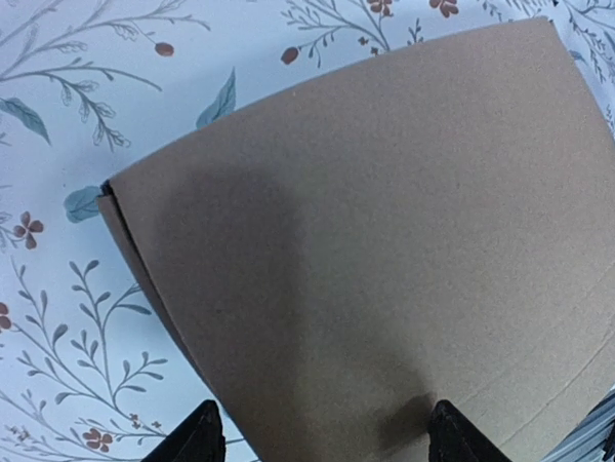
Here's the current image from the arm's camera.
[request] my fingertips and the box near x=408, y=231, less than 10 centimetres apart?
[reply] yes
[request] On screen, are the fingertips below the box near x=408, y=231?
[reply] yes
